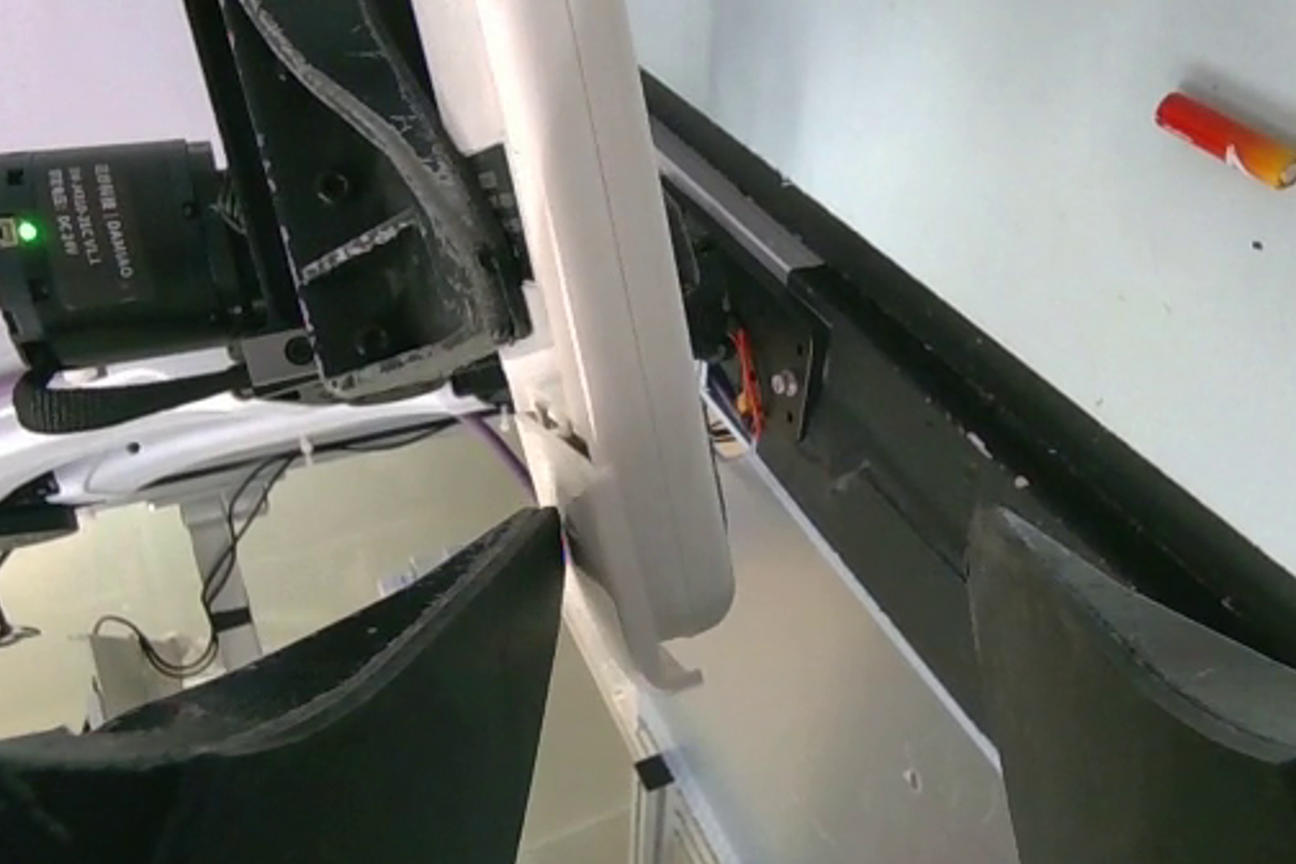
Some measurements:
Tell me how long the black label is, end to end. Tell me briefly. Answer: Maybe 3.5 centimeters.
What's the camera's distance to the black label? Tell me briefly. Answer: Roughly 24.7 centimeters.
